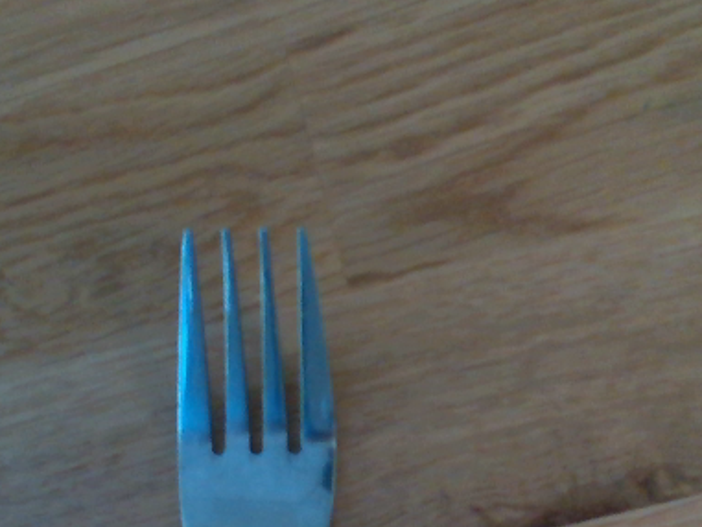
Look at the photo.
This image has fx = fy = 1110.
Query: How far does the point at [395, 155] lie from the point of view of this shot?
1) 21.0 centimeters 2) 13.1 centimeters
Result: 1
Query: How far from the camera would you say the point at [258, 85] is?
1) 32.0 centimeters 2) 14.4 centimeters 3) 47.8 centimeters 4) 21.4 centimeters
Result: 4
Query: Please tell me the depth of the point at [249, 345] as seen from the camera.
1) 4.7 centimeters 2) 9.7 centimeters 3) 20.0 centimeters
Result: 3
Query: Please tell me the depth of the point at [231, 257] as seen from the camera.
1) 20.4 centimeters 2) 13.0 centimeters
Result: 1
